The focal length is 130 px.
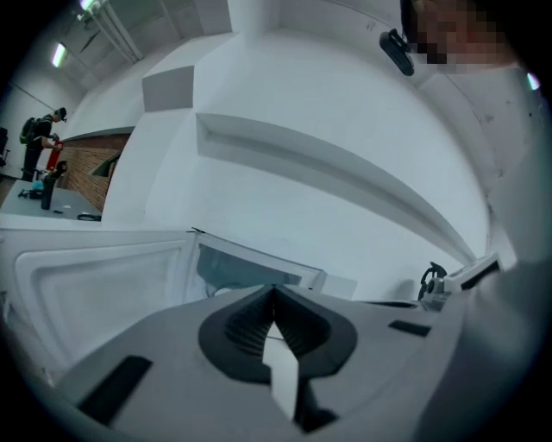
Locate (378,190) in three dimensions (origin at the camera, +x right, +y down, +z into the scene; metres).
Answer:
(0.604, -0.174, 0.640)

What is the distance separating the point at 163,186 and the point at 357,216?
3.115 ft

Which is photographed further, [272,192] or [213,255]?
[272,192]

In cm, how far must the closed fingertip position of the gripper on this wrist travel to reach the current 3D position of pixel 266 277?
47.2

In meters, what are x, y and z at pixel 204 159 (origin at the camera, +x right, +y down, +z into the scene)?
(-0.374, -0.322, 0.605)

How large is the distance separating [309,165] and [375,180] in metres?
0.377

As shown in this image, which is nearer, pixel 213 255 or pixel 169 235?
pixel 169 235

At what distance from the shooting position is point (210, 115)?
46.9 cm

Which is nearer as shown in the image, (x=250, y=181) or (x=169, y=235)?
(x=169, y=235)

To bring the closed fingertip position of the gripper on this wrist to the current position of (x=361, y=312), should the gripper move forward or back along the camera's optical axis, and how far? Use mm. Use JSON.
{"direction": "back", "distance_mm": 62}

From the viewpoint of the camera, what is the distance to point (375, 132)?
1.589ft

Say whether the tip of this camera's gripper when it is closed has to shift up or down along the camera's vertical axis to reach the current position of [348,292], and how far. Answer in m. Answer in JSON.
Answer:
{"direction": "down", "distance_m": 0.128}

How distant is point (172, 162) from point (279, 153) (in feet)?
1.665

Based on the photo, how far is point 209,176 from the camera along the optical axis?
602mm

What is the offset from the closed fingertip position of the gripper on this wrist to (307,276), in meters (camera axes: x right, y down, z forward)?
(0.073, 0.090, 0.198)

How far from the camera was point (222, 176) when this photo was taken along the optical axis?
1.986ft

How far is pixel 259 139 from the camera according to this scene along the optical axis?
1.956 feet

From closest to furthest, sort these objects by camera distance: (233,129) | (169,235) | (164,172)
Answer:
(169,235), (164,172), (233,129)

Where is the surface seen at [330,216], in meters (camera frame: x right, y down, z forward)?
(0.276, -0.018, 0.620)

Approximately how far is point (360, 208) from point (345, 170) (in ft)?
0.717

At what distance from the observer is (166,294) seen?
21.6 cm

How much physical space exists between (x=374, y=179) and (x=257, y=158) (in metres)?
0.625

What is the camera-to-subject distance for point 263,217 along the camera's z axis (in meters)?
0.605

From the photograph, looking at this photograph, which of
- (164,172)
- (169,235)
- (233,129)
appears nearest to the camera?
(169,235)

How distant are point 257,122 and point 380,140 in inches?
23.64

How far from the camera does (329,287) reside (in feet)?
0.906

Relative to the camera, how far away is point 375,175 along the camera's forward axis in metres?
0.548
